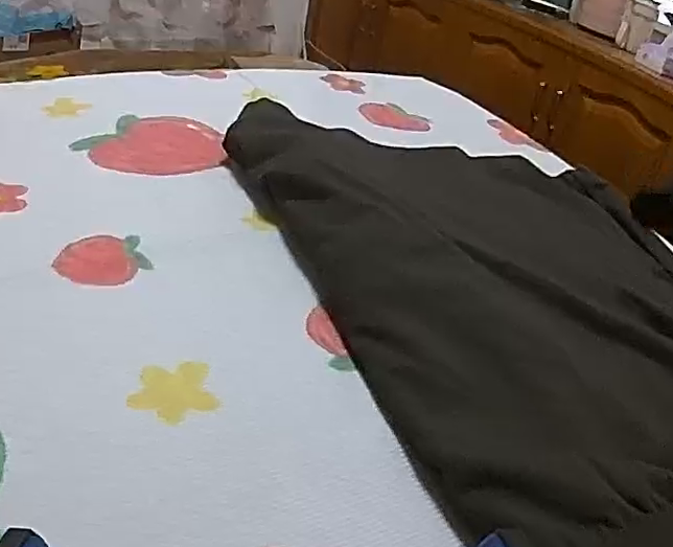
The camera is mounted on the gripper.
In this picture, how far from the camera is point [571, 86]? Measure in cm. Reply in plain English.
Looking through the camera, point [571, 86] is about 129.7cm away.
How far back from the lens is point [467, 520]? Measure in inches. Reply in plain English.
Point [467, 520] is at a depth of 5.8in.
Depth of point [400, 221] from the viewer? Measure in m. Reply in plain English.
The range from the camera to point [400, 221] is 0.230m.
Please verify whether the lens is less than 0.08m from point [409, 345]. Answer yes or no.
no
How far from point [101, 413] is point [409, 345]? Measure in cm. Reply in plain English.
The estimated distance from point [101, 413] to point [409, 345] is 8.9cm.
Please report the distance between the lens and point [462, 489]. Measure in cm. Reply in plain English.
The range from the camera to point [462, 489] is 15.1cm.
